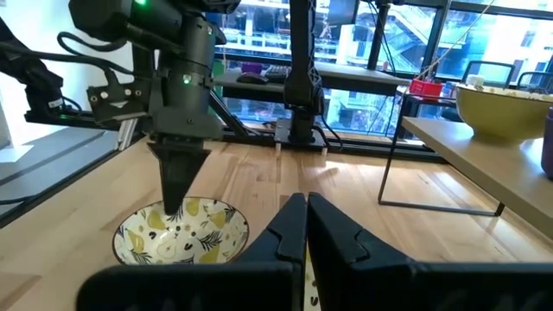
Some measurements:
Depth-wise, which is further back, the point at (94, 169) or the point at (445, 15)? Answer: The point at (445, 15).
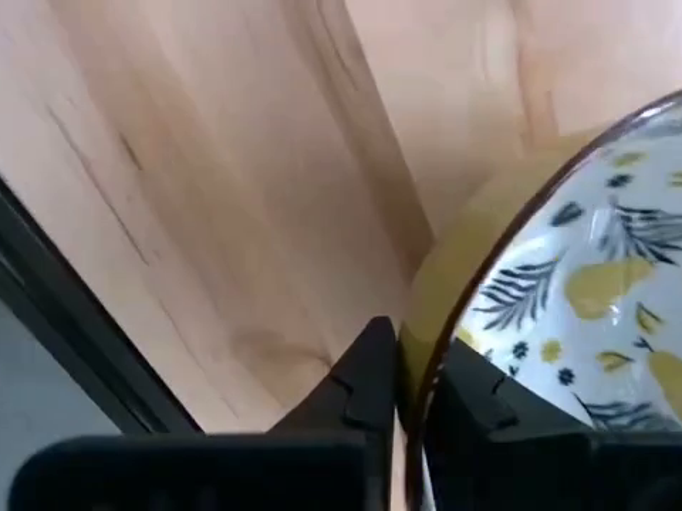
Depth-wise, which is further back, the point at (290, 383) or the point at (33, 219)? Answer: The point at (290, 383).
